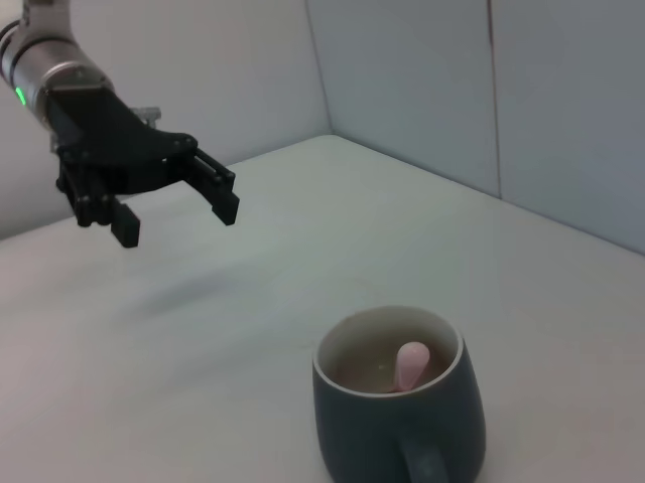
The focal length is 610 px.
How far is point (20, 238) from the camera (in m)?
0.798
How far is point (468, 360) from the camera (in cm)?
32.0
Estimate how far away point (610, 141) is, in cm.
48.5
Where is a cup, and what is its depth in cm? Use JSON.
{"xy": [375, 441], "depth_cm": 29.3}
